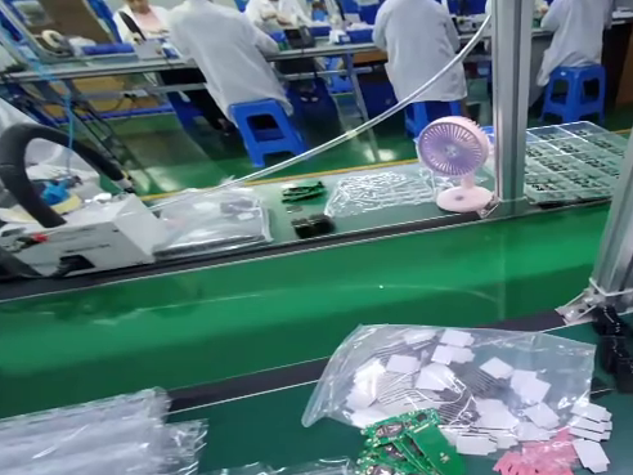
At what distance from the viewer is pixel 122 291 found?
950 millimetres

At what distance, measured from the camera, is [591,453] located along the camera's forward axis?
10.47 inches

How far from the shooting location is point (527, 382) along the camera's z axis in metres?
0.362

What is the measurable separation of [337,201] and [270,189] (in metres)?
0.173

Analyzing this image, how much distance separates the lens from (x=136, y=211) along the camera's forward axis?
35.61 inches

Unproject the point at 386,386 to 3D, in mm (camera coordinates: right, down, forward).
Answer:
(61, 201, 401)

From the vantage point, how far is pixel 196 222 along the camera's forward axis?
97.8cm

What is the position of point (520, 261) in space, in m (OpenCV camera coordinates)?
(0.403, 0.047, 0.785)

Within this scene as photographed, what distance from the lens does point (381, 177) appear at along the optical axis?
1027 millimetres

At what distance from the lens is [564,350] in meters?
0.377

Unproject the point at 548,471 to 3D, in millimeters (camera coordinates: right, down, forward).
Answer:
(186, 268, 270)

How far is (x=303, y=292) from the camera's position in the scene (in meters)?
0.884

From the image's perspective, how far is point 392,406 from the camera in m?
0.388
